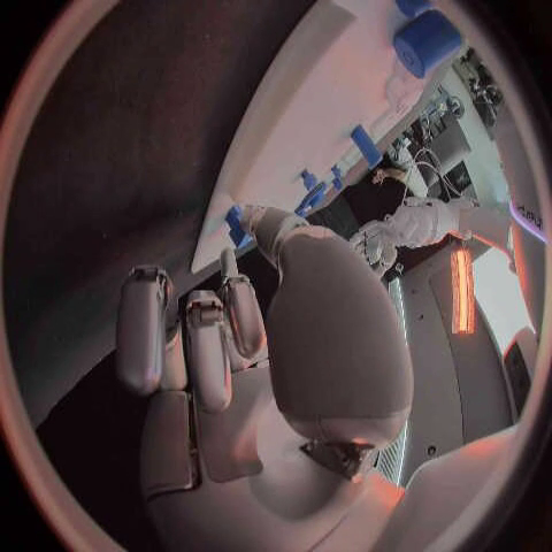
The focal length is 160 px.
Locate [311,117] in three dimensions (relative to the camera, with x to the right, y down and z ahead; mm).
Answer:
(24, -76, 73)

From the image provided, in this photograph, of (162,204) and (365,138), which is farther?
(365,138)

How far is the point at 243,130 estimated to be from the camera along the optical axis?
7.1 centimetres

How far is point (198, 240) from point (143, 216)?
0.224 ft

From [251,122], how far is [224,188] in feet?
0.134

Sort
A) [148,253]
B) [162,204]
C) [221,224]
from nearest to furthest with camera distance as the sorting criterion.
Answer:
[162,204], [148,253], [221,224]

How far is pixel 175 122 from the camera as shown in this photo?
45 mm

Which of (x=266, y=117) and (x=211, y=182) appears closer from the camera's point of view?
(x=266, y=117)

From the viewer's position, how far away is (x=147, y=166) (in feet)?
0.166

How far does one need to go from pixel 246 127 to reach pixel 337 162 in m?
0.213

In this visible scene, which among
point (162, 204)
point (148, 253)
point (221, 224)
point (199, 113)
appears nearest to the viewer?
point (199, 113)

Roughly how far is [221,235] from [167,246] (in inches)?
2.39

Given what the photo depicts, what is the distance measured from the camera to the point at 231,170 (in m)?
0.087

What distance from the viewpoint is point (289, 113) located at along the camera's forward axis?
0.060m

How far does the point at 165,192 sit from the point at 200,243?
7.0 centimetres

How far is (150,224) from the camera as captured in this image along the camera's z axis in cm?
7.8

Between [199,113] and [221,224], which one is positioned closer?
[199,113]

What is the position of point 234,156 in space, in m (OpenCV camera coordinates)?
(-0.023, -0.057, 0.081)

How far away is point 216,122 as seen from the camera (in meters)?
0.060

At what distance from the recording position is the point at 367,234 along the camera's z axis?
409 millimetres

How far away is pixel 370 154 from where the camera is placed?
0.121 m

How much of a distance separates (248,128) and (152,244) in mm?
91

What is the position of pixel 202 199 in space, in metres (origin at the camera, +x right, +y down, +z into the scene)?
(-0.050, -0.045, 0.102)
